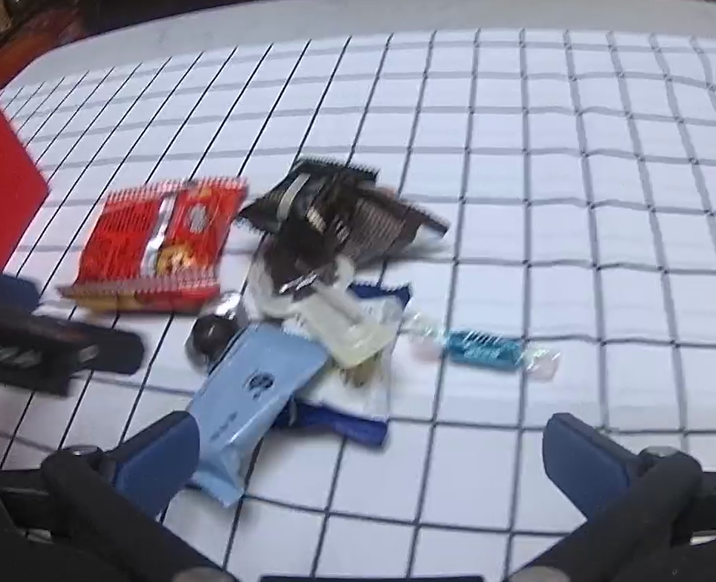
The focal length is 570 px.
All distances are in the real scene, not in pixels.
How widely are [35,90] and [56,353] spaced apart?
551 mm

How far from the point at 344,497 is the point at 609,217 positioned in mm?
207

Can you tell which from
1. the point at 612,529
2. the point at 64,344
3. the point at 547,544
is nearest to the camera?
the point at 612,529

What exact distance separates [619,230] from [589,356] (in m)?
0.09

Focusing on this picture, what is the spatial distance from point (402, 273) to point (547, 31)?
29.0 centimetres

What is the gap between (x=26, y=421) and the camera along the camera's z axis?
0.922ft

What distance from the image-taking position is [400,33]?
1.535 feet

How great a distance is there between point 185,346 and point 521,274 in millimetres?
179

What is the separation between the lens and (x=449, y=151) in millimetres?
357

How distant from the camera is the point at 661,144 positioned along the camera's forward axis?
32.9 centimetres

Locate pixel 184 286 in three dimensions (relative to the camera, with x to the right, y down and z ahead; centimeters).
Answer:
(-9.1, -0.2, 29.3)

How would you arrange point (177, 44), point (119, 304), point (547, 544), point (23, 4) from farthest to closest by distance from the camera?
point (23, 4)
point (177, 44)
point (119, 304)
point (547, 544)

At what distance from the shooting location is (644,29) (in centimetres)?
42.3

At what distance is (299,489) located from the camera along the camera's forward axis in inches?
9.29

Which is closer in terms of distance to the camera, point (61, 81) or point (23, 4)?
point (61, 81)

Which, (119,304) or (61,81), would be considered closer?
(119,304)

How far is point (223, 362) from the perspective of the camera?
261 millimetres

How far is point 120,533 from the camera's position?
64 mm

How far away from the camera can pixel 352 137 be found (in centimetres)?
38.3

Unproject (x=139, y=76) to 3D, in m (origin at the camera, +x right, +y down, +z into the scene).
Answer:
(-0.219, -0.212, 0.514)

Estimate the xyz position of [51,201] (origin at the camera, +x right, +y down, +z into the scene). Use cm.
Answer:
(-24.6, -7.1, 41.0)

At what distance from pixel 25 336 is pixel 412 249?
0.21 meters

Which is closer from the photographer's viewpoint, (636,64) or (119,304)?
(119,304)
